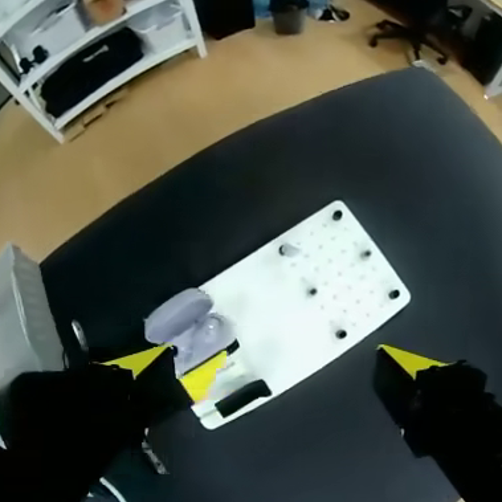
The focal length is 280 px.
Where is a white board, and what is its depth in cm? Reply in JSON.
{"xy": [305, 302], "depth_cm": 32.3}
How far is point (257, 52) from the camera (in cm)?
150.1
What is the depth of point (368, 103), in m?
0.414
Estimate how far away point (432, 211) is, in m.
0.359
